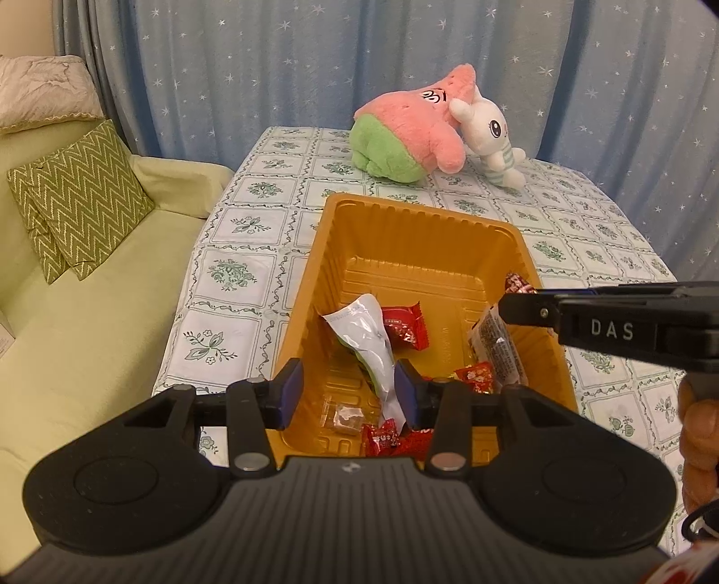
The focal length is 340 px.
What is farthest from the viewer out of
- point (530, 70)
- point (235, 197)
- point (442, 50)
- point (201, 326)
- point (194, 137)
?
point (194, 137)

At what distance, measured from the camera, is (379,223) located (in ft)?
1.134

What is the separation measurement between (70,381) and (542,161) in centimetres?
121.1

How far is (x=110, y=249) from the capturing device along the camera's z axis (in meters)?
0.801

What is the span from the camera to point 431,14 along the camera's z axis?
22.02 inches

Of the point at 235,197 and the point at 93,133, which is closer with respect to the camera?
the point at 235,197

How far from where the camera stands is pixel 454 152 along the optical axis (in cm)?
41.1

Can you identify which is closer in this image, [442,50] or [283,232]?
[283,232]

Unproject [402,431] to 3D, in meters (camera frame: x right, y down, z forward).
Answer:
(0.037, 0.103, 0.219)

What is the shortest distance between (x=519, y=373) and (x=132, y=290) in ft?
2.775

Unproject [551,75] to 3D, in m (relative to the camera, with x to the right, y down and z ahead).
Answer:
(0.438, -0.455, 0.525)

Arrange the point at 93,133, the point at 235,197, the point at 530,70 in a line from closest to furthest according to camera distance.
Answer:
the point at 235,197 → the point at 530,70 → the point at 93,133

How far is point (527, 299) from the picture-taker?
16.9cm

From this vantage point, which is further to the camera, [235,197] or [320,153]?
[320,153]

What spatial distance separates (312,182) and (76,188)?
75.1 centimetres

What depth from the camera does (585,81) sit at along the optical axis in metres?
0.560

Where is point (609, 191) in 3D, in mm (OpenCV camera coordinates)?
(772, -277, 747)

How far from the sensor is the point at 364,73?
0.754 metres

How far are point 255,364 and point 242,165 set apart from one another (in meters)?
0.361

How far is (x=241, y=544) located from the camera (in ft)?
0.125

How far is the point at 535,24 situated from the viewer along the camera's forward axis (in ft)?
1.528

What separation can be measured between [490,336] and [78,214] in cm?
100.8

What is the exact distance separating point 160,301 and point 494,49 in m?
1.000
